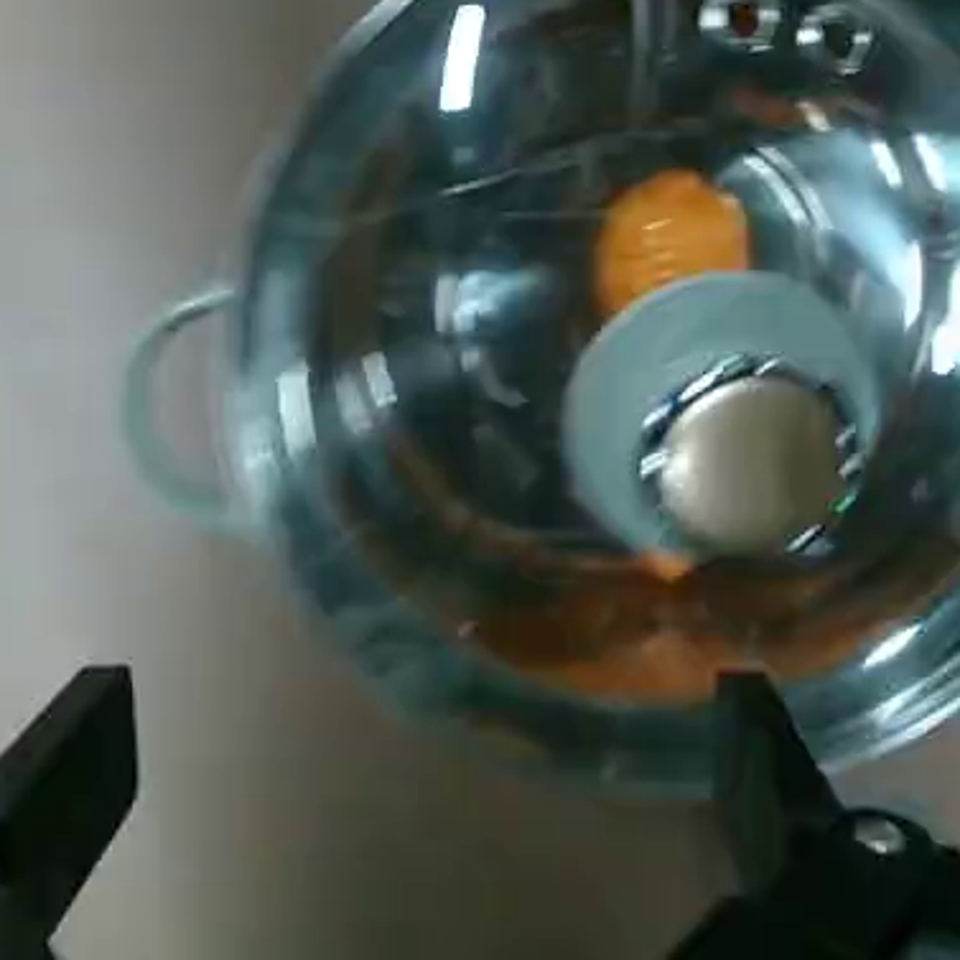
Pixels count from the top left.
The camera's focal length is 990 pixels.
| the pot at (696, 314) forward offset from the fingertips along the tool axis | 61 mm |
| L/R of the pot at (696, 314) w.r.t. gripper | right |
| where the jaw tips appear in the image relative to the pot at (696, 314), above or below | below |
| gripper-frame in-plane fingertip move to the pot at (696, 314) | right by 52 mm, then up by 54 mm |
